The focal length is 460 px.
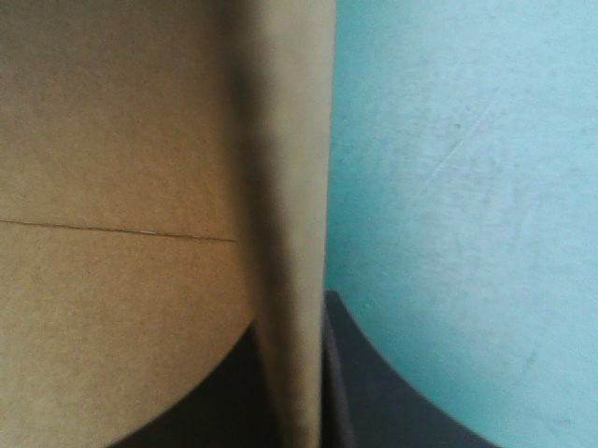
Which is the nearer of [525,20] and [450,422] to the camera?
[450,422]

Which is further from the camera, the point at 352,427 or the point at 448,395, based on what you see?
the point at 448,395

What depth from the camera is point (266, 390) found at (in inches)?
2.97

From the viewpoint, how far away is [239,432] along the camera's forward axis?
6.2 centimetres

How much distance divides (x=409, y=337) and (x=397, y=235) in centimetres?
4.4

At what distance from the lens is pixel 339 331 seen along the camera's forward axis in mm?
96

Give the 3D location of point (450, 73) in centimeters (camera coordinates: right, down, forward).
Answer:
(7.3, -6.1, 22.1)

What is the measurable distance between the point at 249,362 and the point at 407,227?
0.139 m

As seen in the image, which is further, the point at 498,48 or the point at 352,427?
the point at 498,48

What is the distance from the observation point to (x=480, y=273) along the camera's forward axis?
197mm

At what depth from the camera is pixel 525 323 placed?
7.43 inches

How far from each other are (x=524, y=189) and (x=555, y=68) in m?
0.058

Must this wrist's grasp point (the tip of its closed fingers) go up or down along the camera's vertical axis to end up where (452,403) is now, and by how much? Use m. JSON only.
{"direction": "down", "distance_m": 0.049}

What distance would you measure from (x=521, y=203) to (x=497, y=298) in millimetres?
42

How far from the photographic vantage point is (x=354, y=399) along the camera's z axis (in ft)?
0.237

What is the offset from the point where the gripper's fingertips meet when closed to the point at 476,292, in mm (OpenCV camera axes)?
(74, 6, 73)

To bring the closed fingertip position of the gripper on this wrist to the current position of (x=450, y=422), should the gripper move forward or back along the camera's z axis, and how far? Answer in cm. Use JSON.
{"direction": "back", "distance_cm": 5.5}

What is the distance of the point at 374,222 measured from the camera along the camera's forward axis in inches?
8.38

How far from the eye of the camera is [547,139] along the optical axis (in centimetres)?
20.3

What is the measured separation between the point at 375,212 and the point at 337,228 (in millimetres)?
19

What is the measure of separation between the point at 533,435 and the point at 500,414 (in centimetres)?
1.3

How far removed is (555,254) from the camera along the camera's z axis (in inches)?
7.55

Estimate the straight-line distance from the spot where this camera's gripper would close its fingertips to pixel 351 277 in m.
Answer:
0.090

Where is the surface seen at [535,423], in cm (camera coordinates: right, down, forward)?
(9.2, 8.6, 18.0)

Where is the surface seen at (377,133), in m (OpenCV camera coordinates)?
(0.039, -0.033, 0.223)
